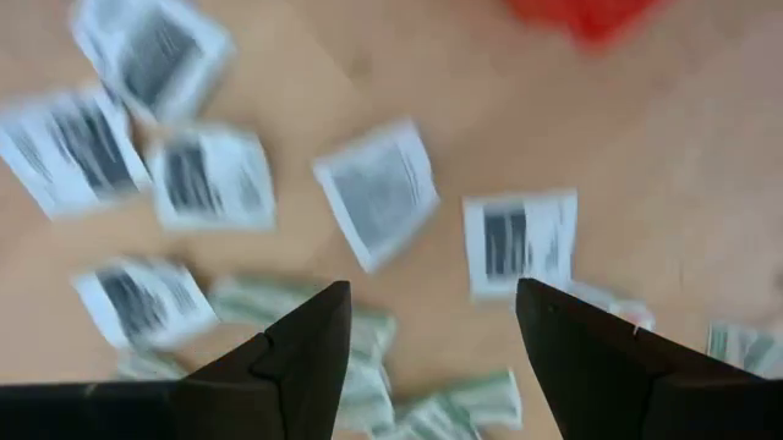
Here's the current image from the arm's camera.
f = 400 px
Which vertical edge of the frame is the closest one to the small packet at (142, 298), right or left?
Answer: left
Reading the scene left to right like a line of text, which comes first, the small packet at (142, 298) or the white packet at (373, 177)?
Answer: the small packet
